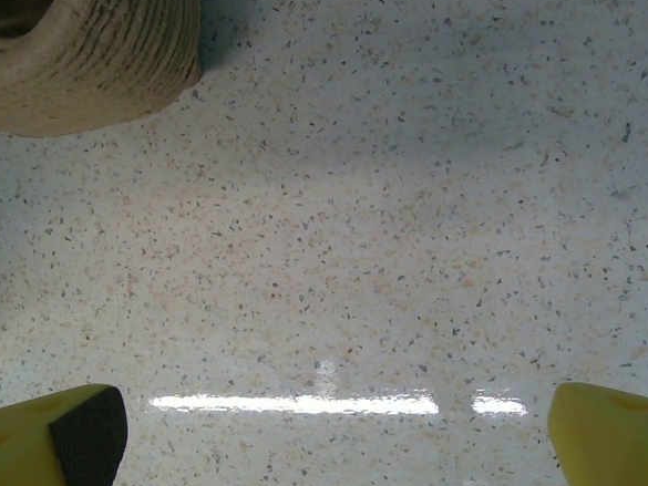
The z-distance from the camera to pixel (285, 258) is 0.209 m.
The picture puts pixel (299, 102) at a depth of 0.200 m.
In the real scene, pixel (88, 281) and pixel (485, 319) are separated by 0.203 m, point to point.
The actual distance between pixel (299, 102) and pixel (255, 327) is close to 0.110 m.
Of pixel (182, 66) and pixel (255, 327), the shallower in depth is pixel (182, 66).
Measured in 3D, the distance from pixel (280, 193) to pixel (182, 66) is 0.071 m.
